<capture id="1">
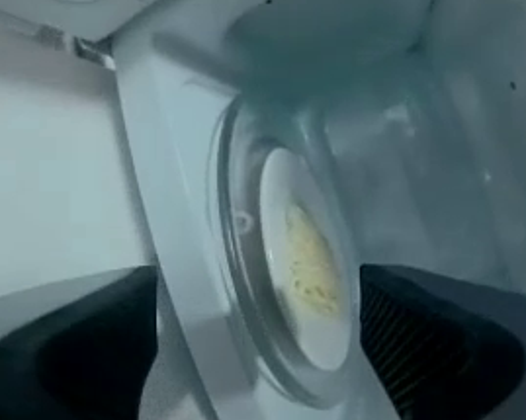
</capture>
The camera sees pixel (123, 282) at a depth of 8.3 centimeters.
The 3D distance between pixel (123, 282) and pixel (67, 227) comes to 6.5 centimeters.
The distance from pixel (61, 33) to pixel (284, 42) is 14.2 centimeters.
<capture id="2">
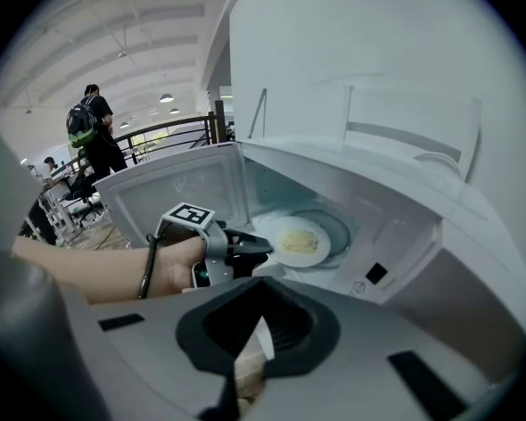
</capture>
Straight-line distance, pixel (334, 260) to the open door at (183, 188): 36.8 centimeters.
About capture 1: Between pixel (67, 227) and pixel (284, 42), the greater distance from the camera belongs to pixel (284, 42).
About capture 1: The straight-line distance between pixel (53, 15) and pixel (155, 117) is 6.9 centimeters.
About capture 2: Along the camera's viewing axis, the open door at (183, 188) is 28.1 centimeters out.
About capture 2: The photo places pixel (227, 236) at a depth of 21.2 centimeters.
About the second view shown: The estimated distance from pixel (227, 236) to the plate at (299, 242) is 16.7 centimeters.
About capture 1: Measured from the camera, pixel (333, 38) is 19.4 centimeters away.
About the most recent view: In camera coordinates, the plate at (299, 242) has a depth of 29.9 centimeters.
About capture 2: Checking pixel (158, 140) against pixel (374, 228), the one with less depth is pixel (374, 228).
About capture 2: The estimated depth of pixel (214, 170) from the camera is 28.8 centimeters.
